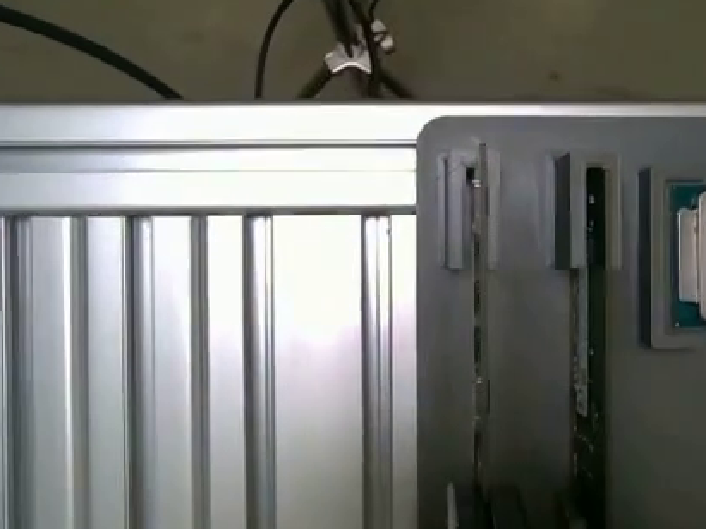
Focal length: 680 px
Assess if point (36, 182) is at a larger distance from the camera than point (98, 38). No
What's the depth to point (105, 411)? 0.238 m
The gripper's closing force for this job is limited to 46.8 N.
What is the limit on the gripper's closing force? 46.8 N
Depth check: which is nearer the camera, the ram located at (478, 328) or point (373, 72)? The ram located at (478, 328)
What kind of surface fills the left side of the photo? It is a silver metal surface with long parallel grooves.
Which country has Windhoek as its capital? Namibia
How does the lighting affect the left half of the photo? Bright glare, partly washed out
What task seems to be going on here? Probably handling computer parts
